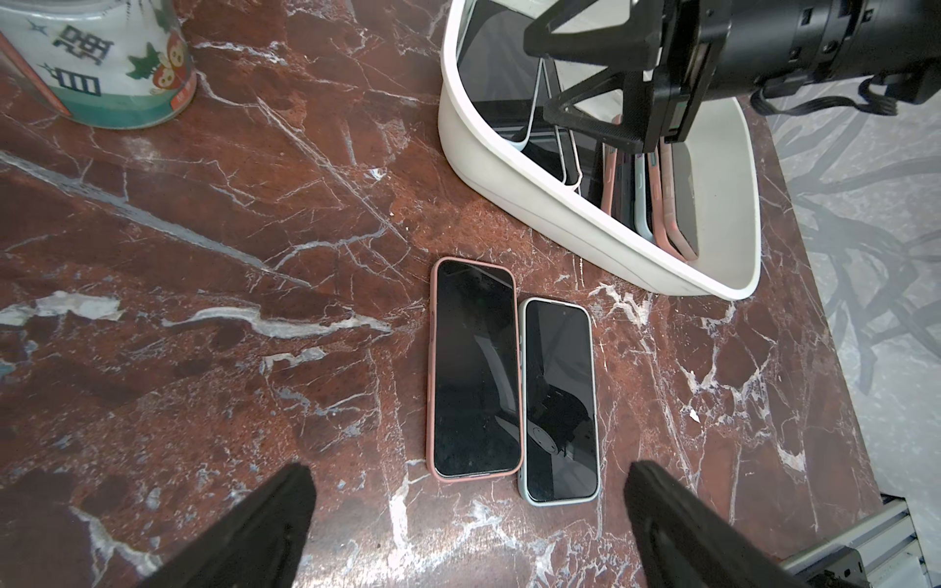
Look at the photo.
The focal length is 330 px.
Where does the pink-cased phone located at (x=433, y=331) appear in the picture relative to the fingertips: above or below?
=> Above.
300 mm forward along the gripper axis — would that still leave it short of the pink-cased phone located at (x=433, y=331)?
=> No.
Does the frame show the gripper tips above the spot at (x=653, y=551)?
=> Yes.
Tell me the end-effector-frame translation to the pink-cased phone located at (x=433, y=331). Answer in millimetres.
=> left 26, down 45, forward 140
